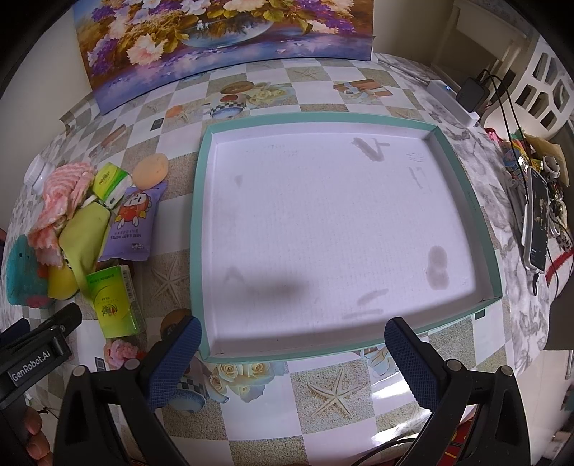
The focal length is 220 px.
Q1. Point (450, 305) — depth? Tell me briefly.
A1. 17.5 centimeters or so.

Q2. What's the distance from my viewpoint to the white tray @ (201, 222)? Tell me briefly.
A2. Its depth is about 17.5 centimeters.

Q3. Kindly provide the distance between point (396, 383) and the white tray @ (201, 222). Tell me briefly.
A3. I'd say 22.5 centimeters.

